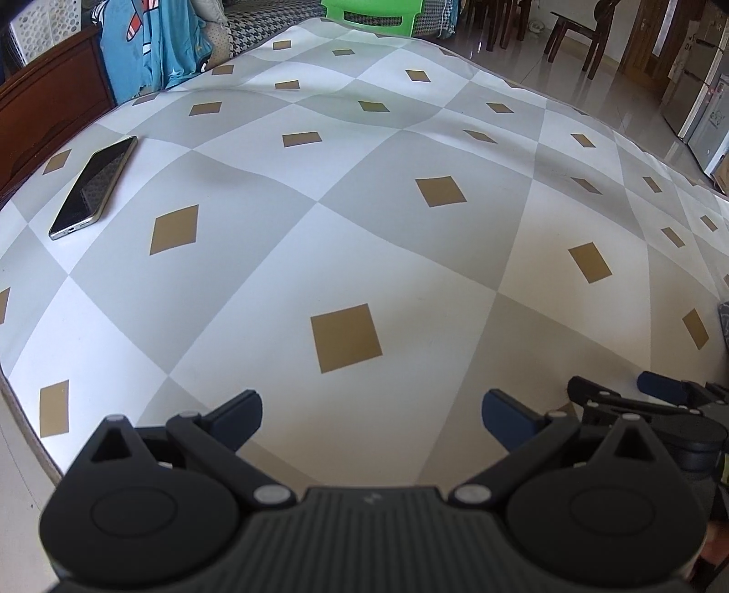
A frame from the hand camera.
What is the depth value of the spot at pixel (511, 418) in inches? Leave out the unit.
4.4
Estimate, in the real 3D scene, the distance from the spot at pixel (615, 225) to the spot at pixel (378, 439). Measure in inches. Leave out the unit.
14.1
Tell which is farther away: the spot at pixel (387, 295) or the spot at pixel (607, 456).
spot at pixel (387, 295)
